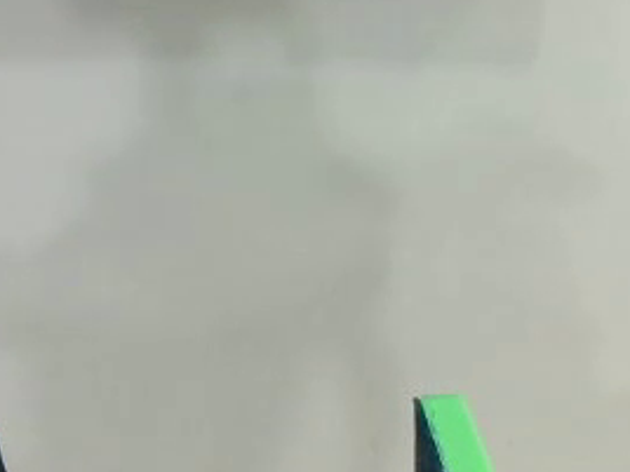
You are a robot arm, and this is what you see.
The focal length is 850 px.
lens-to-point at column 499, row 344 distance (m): 0.347
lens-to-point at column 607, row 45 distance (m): 0.331
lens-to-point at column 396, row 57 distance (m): 0.319
